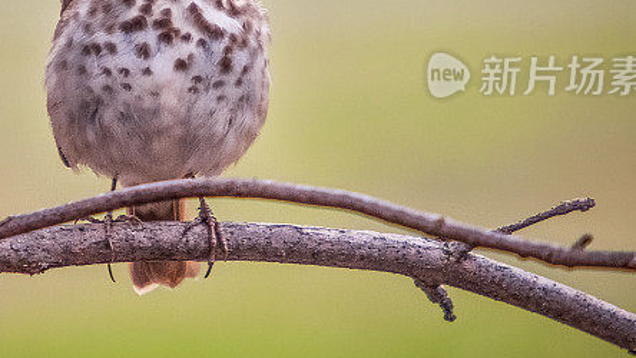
Q1. Distance of the small brown bird at (159, 57) from the lens, in centimetres? Format: JSON
A1. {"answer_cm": 58.8}

Q2. From the camera, how far is the twig at (536, 219), in centimetres? Format: JSON
A2. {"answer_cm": 50.1}

Q3. Quick one: depth of pixel (527, 66), in centimetres? Format: JSON
A3. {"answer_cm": 67.3}

Q4. Can you estimate how far the small brown bird at (159, 57) is from the twig at (536, 219), in centimetres? Format: JSON
A4. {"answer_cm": 15.5}

Q5. Tell me the distance between pixel (108, 238) and pixel (93, 142). Answer in centimetres. Format: JSON
A5. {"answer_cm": 8.2}

Q6. What distance separates pixel (569, 78) from the camera, in centimetres? Format: JSON
A6. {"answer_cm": 67.0}

Q7. What is the distance between the camera and pixel (108, 238), in centimetres? Format: JSON
A7. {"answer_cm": 53.5}

Q8. I'm checking: pixel (93, 142) further than 28 cm from the camera? Format: JSON
A8. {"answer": true}

